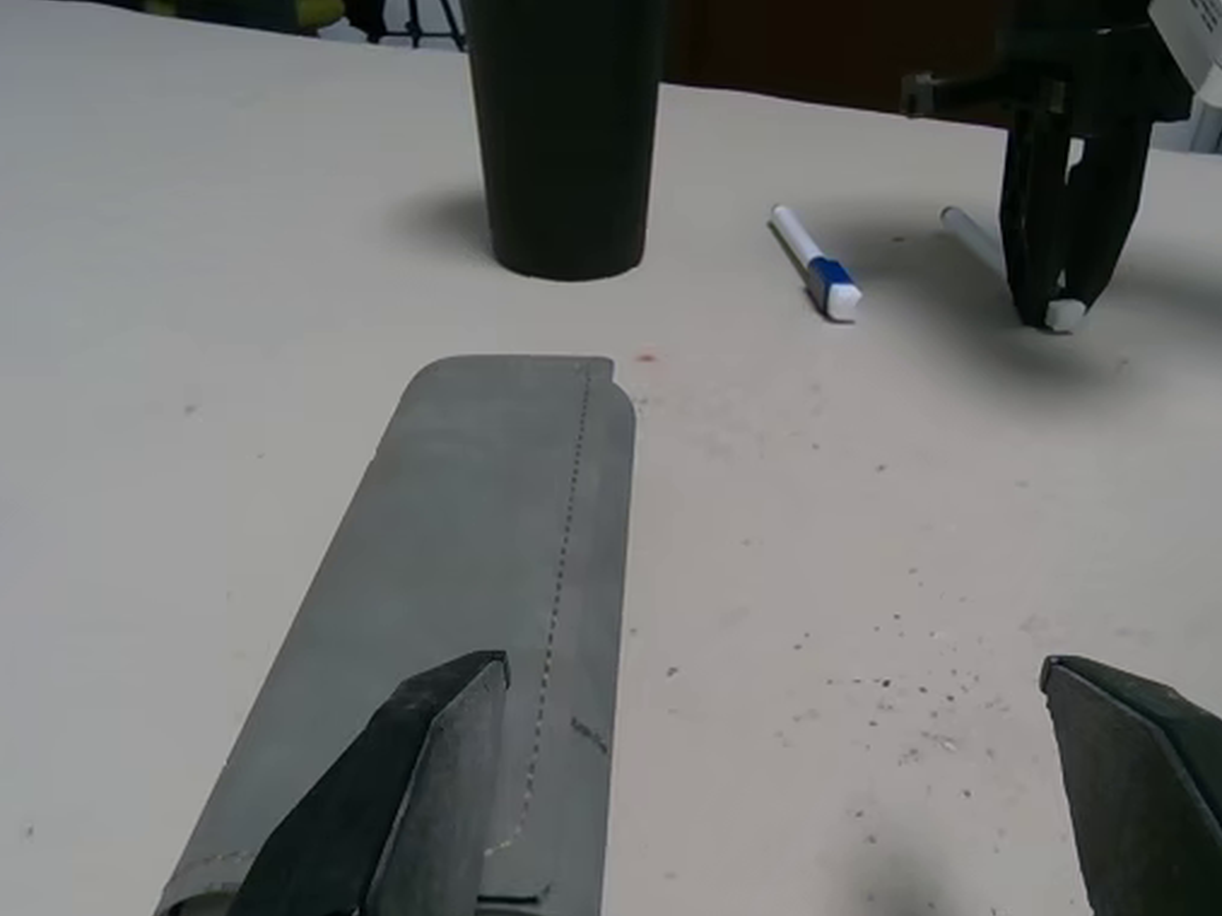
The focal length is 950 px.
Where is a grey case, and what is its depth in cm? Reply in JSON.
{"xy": [483, 526], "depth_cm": 18.0}
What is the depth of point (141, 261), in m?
0.35
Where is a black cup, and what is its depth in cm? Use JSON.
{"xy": [565, 68], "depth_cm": 30.3}
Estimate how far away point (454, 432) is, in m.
0.21
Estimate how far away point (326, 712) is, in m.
0.14
